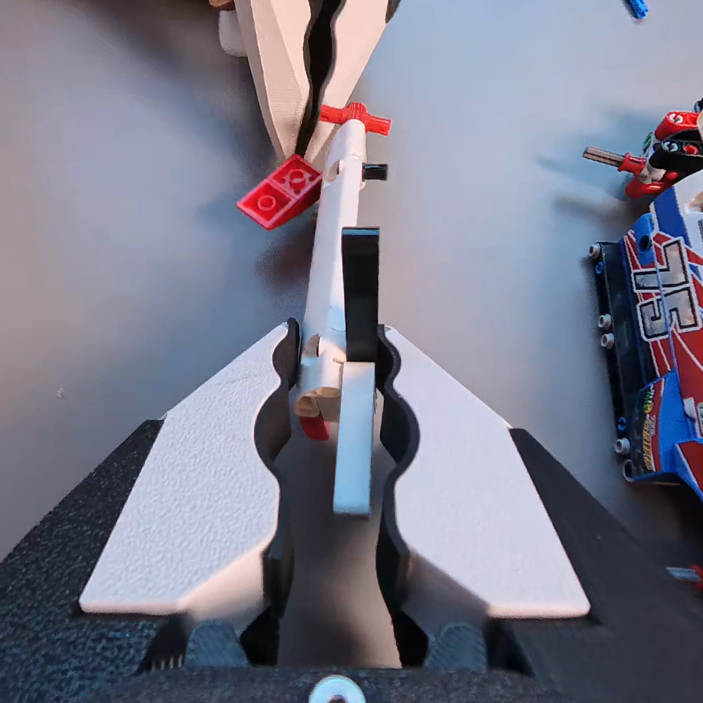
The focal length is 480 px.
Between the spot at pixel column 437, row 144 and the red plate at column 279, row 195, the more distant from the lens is the spot at pixel column 437, row 144.
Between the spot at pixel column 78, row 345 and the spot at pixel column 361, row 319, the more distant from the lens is the spot at pixel column 78, row 345.
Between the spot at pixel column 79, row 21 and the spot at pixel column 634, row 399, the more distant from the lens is the spot at pixel column 79, row 21.
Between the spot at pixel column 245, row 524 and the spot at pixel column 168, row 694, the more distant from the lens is the spot at pixel column 245, row 524.
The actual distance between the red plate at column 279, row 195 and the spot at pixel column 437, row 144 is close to 9 centimetres.
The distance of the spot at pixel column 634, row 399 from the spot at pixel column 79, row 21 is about 31 centimetres.
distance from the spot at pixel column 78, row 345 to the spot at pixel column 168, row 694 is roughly 16 centimetres
